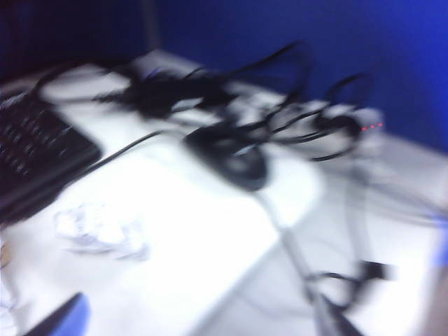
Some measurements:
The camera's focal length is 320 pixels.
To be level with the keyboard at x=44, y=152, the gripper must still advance 22 cm.
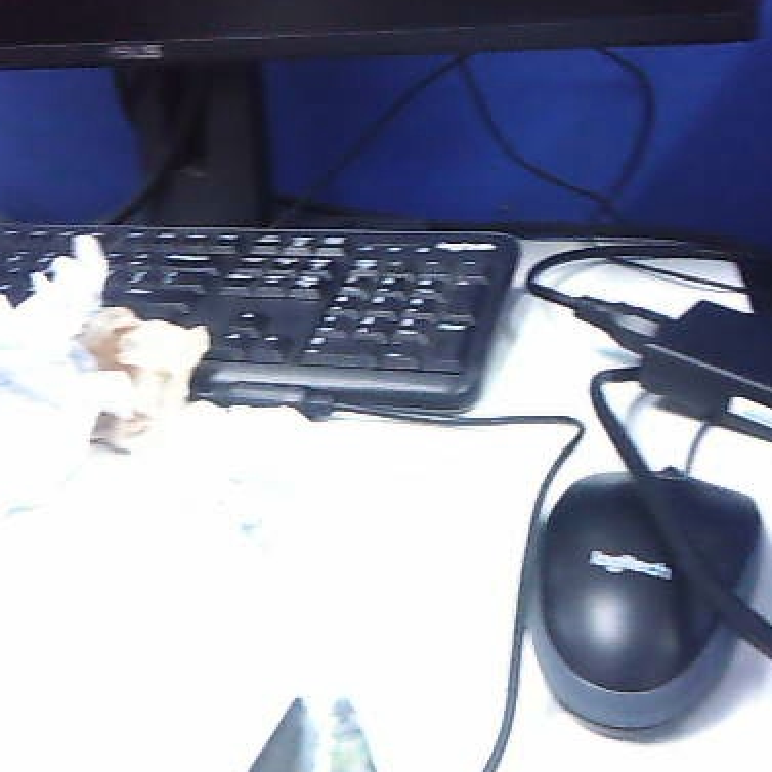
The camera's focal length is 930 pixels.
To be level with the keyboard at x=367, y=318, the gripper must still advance 32 cm.
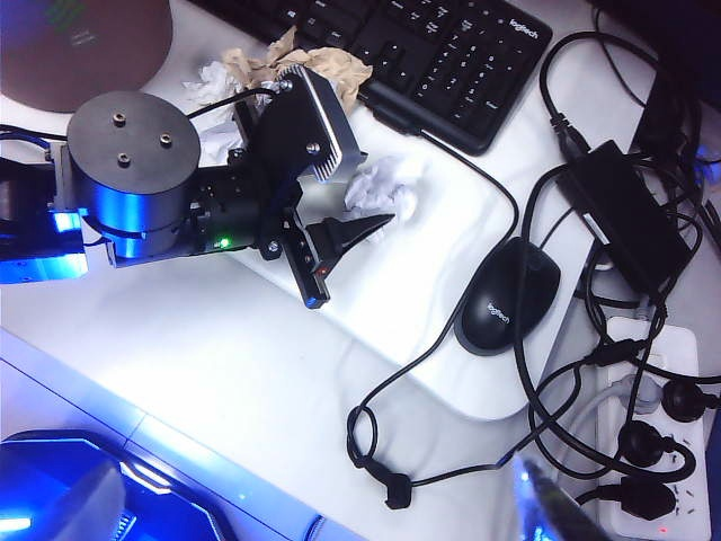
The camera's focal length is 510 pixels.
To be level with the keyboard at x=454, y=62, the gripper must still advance 44 cm.
